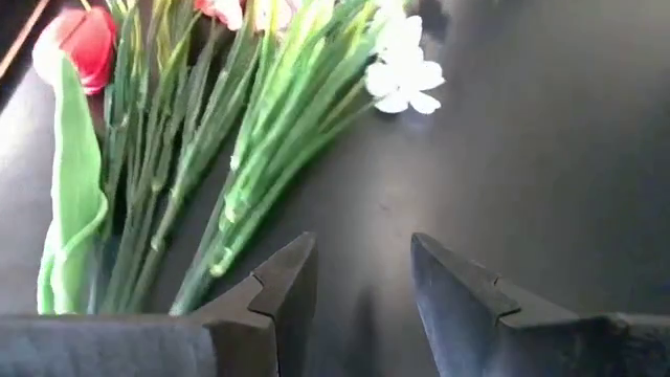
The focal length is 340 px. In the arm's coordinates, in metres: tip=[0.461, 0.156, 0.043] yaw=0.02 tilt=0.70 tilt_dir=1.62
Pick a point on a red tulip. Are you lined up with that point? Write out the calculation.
Red tulip: pixel (79, 43)
Spot straight below the gripper: (362, 269)
Error right in the image ≈ -0.130 m
Error up in the image ≈ 0.099 m
Image right, in the arm's axes = (cos(yaw), sin(yaw)) = (cos(0.02), sin(0.02)) = (1.000, 0.020)
Image up, in the arm's axes = (-sin(yaw), cos(yaw)) = (-0.020, 1.000)
Move = error right * image right + error up * image up = -0.130 * (1.000, 0.020) + 0.099 * (-0.020, 1.000) = (-0.132, 0.096) m
Goal = tip + move = (0.461, 0.156) + (-0.132, 0.096) = (0.329, 0.252) m
Distance to move = sqrt((-0.132)^2 + 0.096^2) = 0.163 m
Lined up (within 0.02 m)? 0.163 >= 0.02, so no
